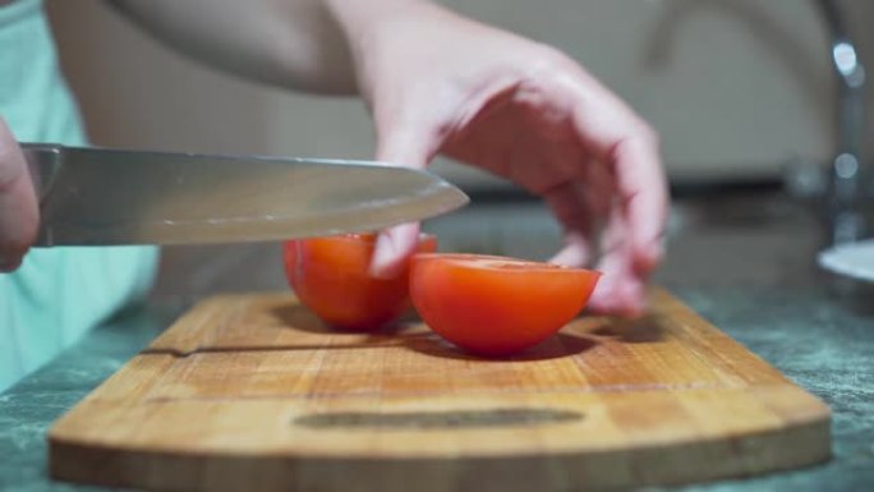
[request] Depth to the knife, please. In centimetres, please. A rough figure will do. Say it as you would aloud.
[reply] Seventy-three centimetres.
[request] The tomato at (496, 299) is how far from the camera (centimetres)? A rough figure will do. Say it as you would aloud.
[reply] Seventy centimetres.
[request] How far away does the spot at (797, 408) sit from the point where this was shot (centimetres)? A rough figure will do. Say it as you would aloud.
[reply] Sixty-two centimetres.
[request] Tell me the distance from the viewpoint to the spot at (550, 69). In centimetres, please. A rough figure will do. Say it as you would aloud.
[reply] Seventy-nine centimetres.
[request] Range to the spot at (230, 182) (centimetres)? A rough figure will do. Say it as you would aloud.
[reply] Seventy-three centimetres.
[request] Estimate the camera's range to the spot at (90, 235). In centimetres, please. A rough figure will do. Say it as you would aloud.
[reply] Seventy-three centimetres.
